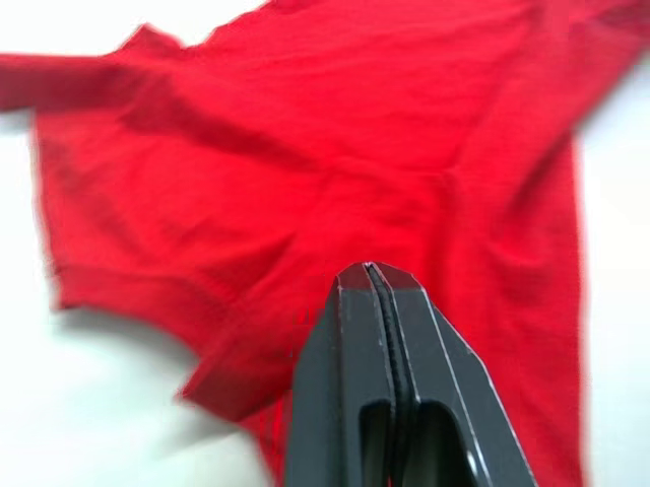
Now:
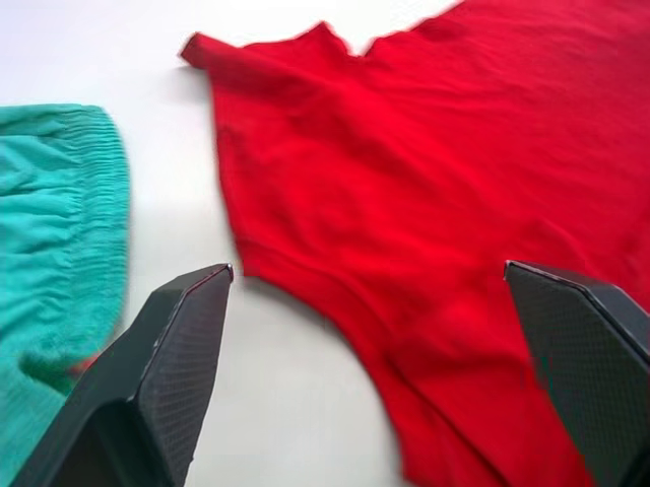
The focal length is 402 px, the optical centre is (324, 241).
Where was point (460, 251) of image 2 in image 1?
hidden
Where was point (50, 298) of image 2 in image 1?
out of view
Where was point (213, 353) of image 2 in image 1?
on the gripper
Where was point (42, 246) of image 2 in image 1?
out of view
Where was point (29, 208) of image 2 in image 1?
out of view
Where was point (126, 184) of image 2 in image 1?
out of view
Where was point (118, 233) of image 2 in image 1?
out of view
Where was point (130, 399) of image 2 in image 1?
on the gripper
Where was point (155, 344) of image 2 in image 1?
on the gripper
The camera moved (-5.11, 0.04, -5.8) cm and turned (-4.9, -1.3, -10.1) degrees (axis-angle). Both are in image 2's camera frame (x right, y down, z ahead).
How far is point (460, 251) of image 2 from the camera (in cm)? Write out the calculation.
Same point in image 1: hidden, so can't triangulate
Depth ~ 21.5 cm
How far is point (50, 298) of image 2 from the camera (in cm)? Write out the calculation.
Same point in image 1: out of view, so can't triangulate
Depth ~ 18.5 cm
